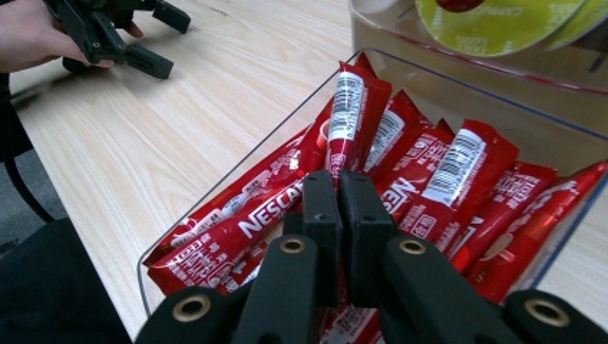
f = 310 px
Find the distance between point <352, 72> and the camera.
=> 129 millimetres.
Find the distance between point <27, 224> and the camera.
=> 1061 millimetres.
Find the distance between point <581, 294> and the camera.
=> 154 millimetres.
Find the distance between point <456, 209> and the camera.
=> 116 millimetres.
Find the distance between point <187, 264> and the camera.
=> 121 millimetres.
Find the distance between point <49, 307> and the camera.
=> 270 millimetres.
